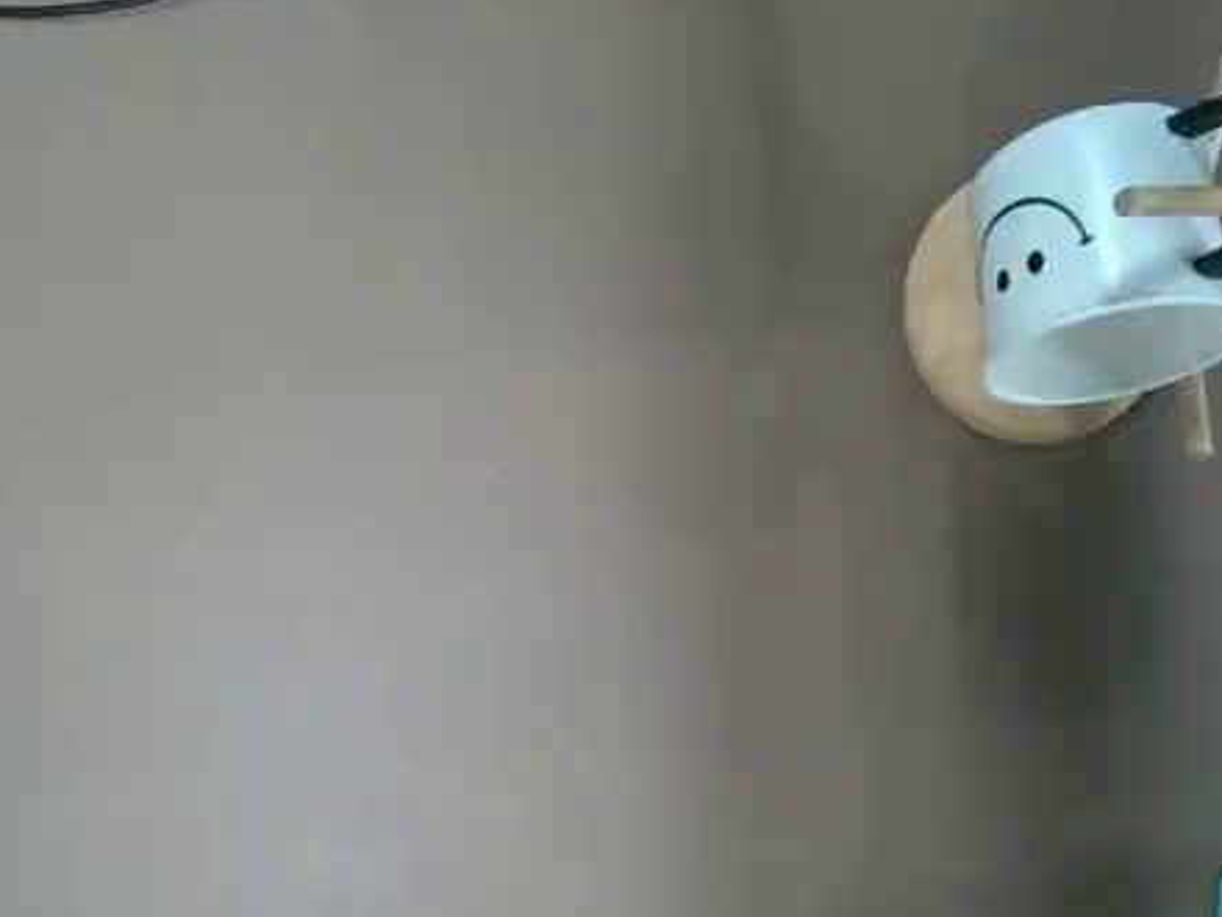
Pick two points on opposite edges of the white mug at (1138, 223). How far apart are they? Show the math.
Real size ≈ 10.9 cm
Opposite edges: (1129, 102), (1152, 388)
Size in pixels = √((1152 - 1129)² + (388 - 102)²) = 287 px
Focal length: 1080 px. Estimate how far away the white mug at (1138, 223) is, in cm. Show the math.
Depth = focal length · real size / size in pixels = 1080 · 10.9 / 287 = 41.0 cm
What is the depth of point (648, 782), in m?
0.623
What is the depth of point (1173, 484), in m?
0.607
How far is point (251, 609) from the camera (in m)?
0.610
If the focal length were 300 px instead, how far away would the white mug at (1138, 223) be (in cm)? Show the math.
Depth = focal length · real size / size in pixels = 300 · 10.9 / 287 = 11.4 cm
